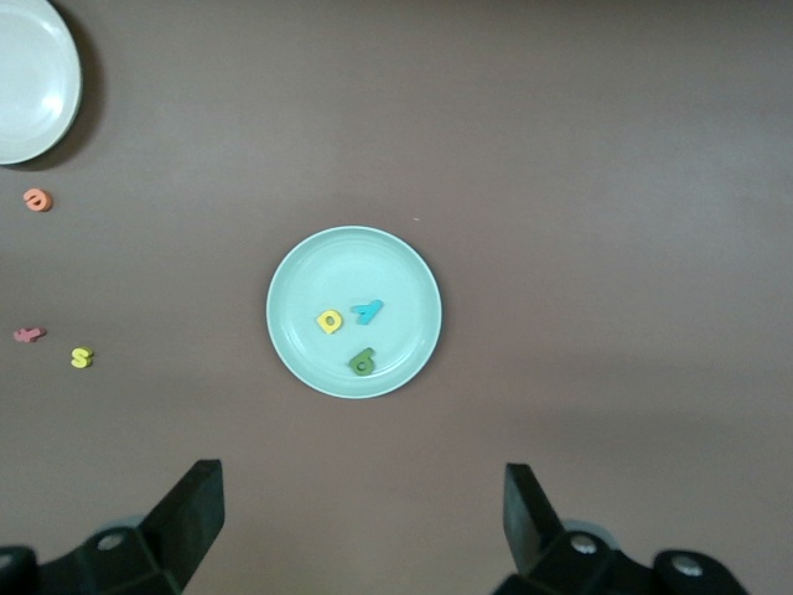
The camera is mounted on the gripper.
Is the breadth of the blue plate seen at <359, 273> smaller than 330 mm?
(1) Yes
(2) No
1
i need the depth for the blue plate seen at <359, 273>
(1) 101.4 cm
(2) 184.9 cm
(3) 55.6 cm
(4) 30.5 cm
3
